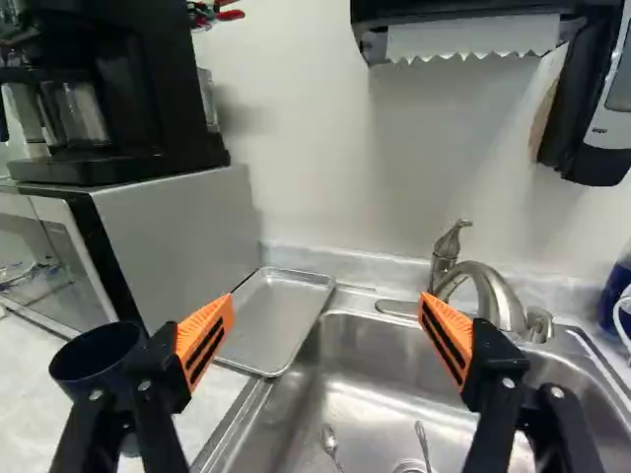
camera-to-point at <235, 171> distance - 0.55m
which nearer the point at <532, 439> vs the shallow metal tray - the point at <532, 439>
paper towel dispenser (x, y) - <462, 31>
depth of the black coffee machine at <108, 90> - 0.38m
